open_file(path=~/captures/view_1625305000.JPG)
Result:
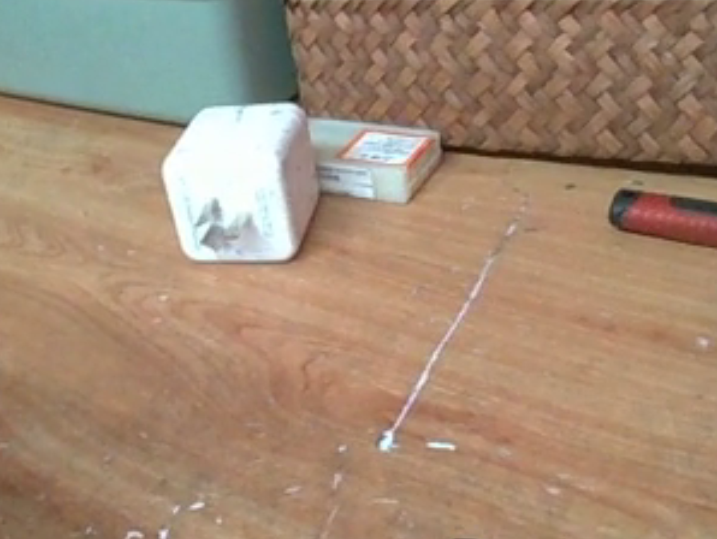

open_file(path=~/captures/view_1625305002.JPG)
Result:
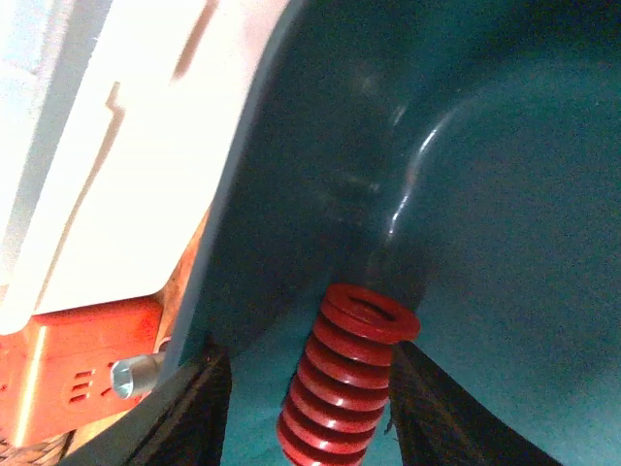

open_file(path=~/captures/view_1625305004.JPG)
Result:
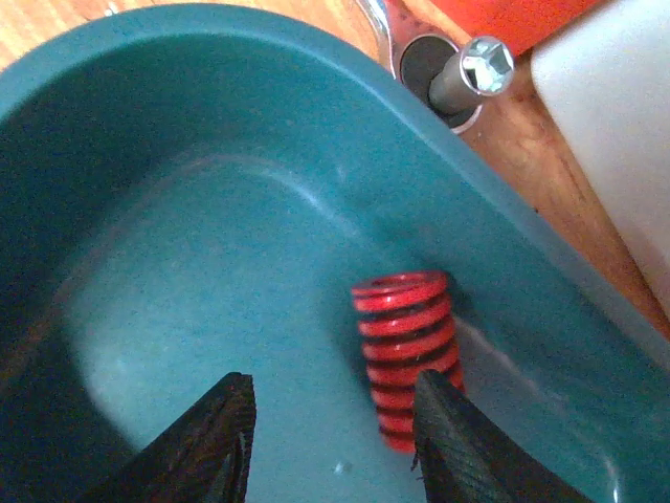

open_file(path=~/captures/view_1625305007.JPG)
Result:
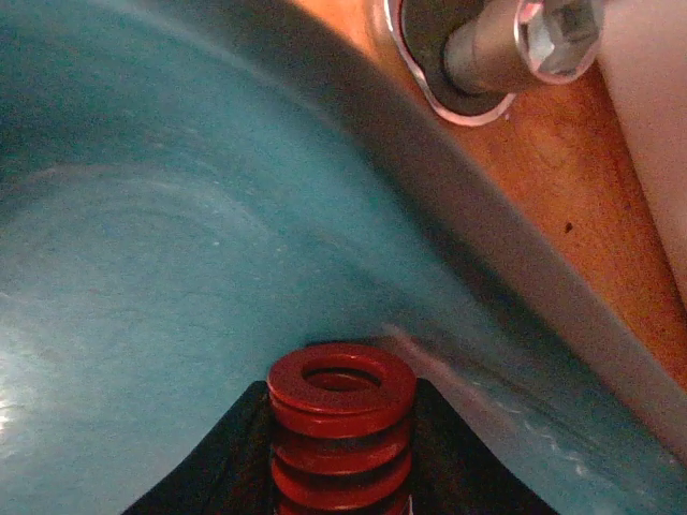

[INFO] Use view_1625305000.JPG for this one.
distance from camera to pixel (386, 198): 47.2cm.
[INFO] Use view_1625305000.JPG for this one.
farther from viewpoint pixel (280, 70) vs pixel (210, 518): Pixel (280, 70).
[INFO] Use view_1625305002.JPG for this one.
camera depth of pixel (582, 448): 9.4cm.
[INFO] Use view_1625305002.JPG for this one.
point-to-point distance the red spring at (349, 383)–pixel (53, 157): 10.9cm.
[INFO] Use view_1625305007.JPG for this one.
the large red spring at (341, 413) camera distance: 7.4cm.
